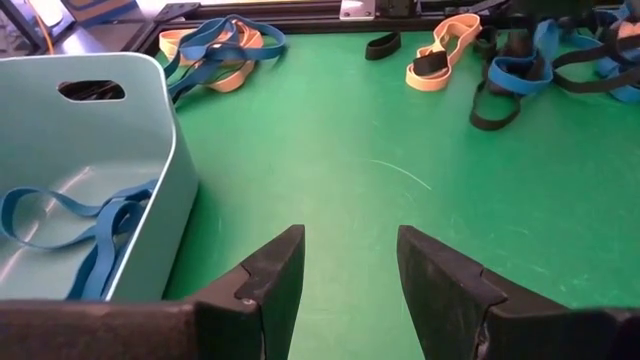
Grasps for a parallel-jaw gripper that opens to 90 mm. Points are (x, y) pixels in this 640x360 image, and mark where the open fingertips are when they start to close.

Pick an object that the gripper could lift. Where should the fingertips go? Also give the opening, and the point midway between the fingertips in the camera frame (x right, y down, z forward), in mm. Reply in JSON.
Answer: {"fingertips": [[365, 61], [402, 39]], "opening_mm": 71, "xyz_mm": [82, -176, 428]}

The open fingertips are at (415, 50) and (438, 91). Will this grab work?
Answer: Yes

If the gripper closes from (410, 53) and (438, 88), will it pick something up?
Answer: Yes

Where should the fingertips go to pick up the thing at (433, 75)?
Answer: [[415, 52], [440, 89]]

